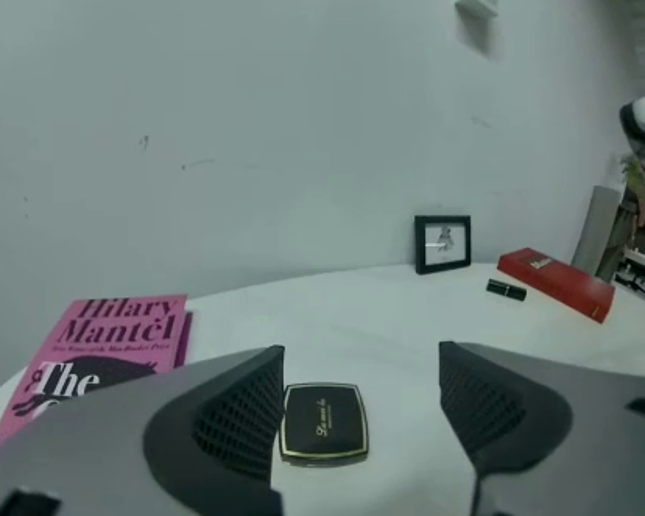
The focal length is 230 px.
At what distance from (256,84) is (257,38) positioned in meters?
0.069

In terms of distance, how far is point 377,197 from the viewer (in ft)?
1.267

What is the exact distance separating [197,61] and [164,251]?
0.275 m

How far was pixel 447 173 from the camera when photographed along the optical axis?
40.0cm

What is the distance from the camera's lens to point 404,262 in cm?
46.0

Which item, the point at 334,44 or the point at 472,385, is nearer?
the point at 472,385

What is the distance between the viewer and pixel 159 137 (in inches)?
10.63

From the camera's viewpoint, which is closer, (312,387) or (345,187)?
(312,387)

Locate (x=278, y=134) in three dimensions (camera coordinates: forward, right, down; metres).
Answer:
(0.308, -0.067, -0.173)

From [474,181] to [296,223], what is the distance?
1.262 feet

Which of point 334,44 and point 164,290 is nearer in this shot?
point 334,44

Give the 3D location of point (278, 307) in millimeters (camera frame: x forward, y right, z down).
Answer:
(326, -62, 69)

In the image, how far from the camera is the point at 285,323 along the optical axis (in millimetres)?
299

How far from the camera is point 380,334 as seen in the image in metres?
0.284

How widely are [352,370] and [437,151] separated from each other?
1.276 feet

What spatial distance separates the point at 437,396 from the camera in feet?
0.658

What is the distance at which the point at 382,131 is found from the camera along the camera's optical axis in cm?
33.9
